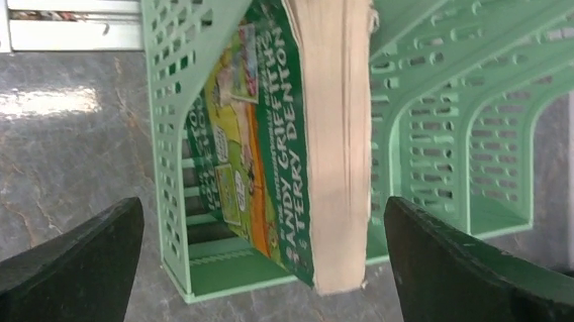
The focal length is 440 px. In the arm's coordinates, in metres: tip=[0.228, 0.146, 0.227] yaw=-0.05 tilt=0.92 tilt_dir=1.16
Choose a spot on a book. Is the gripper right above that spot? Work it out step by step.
Book: at (279, 117)
Going straight down, the gripper lands at: (169, 175)
Gap right in the picture: about 0.024 m
Gap up in the picture: about 0.033 m
Picture right, in the arm's axes = (cos(yaw), sin(yaw)) = (cos(-0.05), sin(-0.05)) = (0.999, -0.050)
Picture up, in the arm's axes = (-sin(yaw), cos(yaw)) = (0.050, 0.999)
Move = gap right * picture right + gap up * picture up = 0.024 * (0.999, -0.050) + 0.033 * (0.050, 0.999) = (0.026, 0.032) m
Target = tip + move = (0.228, 0.146) + (0.026, 0.032) = (0.254, 0.178) m
Length of the move = sqrt(0.026^2 + 0.032^2) = 0.041 m
Lined up (within 0.02 m)? 0.041 >= 0.02, so no
